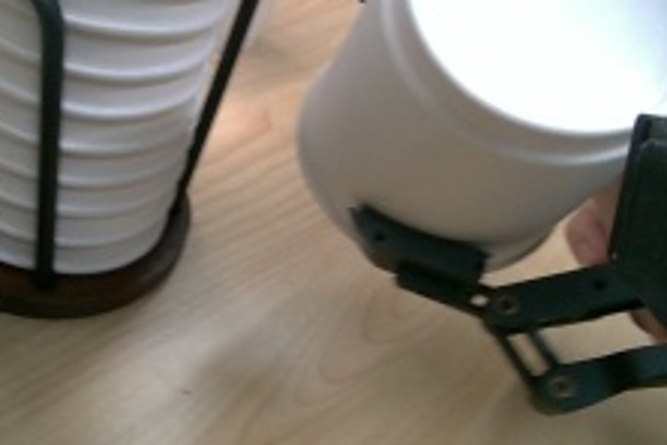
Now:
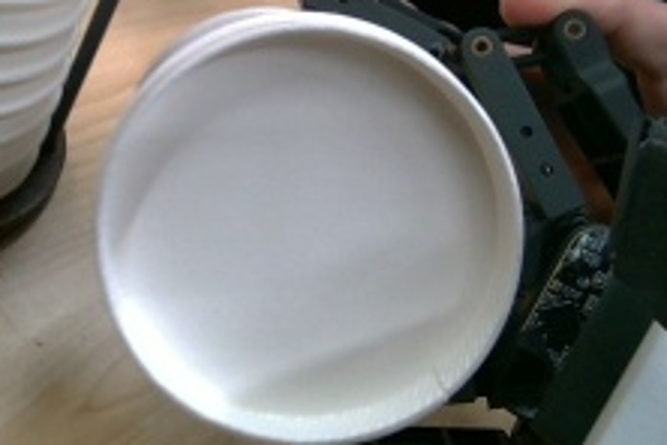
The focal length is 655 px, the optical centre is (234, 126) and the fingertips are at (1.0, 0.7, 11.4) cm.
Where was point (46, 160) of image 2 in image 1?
[175, 221]
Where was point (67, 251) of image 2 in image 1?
[202, 304]
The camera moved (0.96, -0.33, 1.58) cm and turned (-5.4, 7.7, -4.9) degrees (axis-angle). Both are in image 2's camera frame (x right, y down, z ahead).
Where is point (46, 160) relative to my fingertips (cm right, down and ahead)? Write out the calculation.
Match in image 1: (175, 221)
Lens distortion: small
Corrected for the turn = (175, 221) rotated by (5.4, -7.7, 4.9) degrees = (80, 151)
Disparity in x = 80 - 46 = 34 px
Pixels from centre = 80 - 234 = -154 px
Depth = (focal length · move right - pixels from centre · move ahead) / disparity = (655 · 0.96 - (-154) · 1.58) / 34 = (628.8 - (-243.32)) / 34 = 872.12 / 34 = 25.7 cm
Right of the camera = (x - centre x) · depth / focal length = (46 - 234) · 25.7 / 655 = -7.4 cm
Down from the camera = (y - centre y) · depth / focal length = (160 - 126) · 25.7 / 655 = 1.3 cm
From the fingertips = (right, down, depth) - fingertips = (-7.4, 1.3, 25.7) - (1.0, 0.7, 11.4) = (-8.4, 0.6, 14.3) cm
Between the fingers? no
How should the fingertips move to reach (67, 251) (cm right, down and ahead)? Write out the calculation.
Match in image 1: (202, 304)
Lens distortion: small
Corrected for the turn = (202, 304) rotated by (5.4, -7.7, 4.9) degrees = (102, 235)
Disparity in x = 102 - 67 = 35 px
Pixels from centre = 102 - 234 = -132 px
Depth = (focal length · move right - pixels from centre · move ahead) / disparity = (655 · 0.96 - (-132) · 1.58) / 35 = (628.8 - (-208.56)) / 35 = 837.36 / 35 = 23.9 cm
Right of the camera = (x - centre x) · depth / focal length = (67 - 234) · 23.9 / 655 = -6.1 cm
Down from the camera = (y - centre y) · depth / focal length = (251 - 126) · 23.9 / 655 = 4.6 cm
From the fingertips = (right, down, depth) - fingertips = (-6.1, 4.6, 23.9) - (1.0, 0.7, 11.4) = (-7.1, 3.9, 12.5) cm
Between the fingers? no
